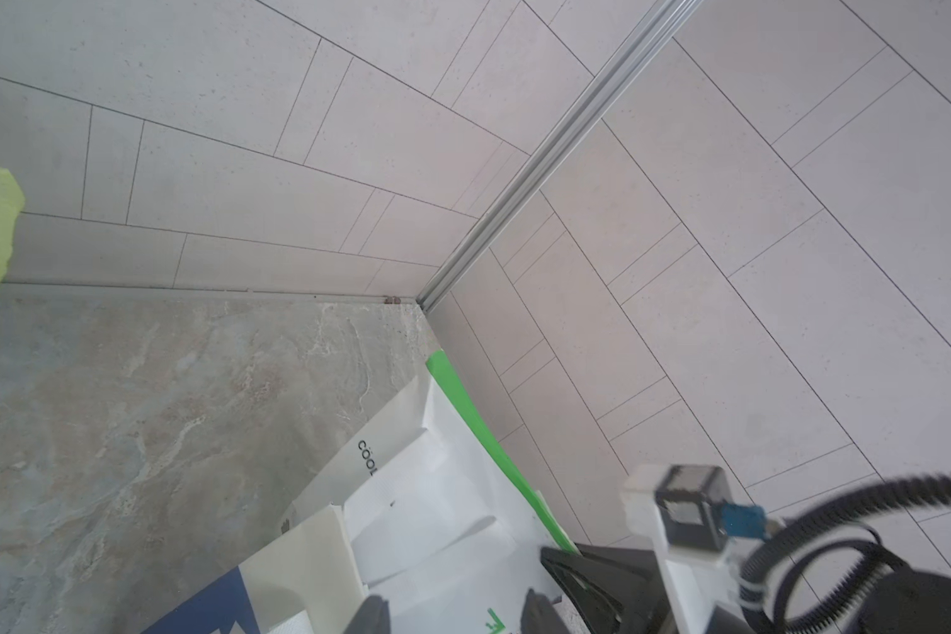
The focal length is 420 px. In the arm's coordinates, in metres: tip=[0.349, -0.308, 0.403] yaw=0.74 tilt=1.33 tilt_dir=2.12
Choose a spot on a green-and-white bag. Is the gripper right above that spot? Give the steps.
Green-and-white bag: at (447, 495)
Where the gripper would land: below the image
Offset right in the image ≈ 0.113 m
Offset up in the image ≈ 0.138 m
Image right, in the arm's axes = (cos(yaw), sin(yaw)) = (cos(0.74), sin(0.74)) = (0.738, 0.674)
Image up, in the arm's axes = (-sin(yaw), cos(yaw)) = (-0.674, 0.738)
Move = offset right × image right + offset up × image up = 0.113 × (0.738, 0.674) + 0.138 × (-0.674, 0.738) = (-0.010, 0.178) m
Goal = tip + move = (0.349, -0.308) + (-0.010, 0.178) = (0.339, -0.130) m
Distance to move = √((-0.010)² + 0.178²) = 0.178 m
Lined up (within 0.02 m)? 0.178 ≥ 0.02, so no
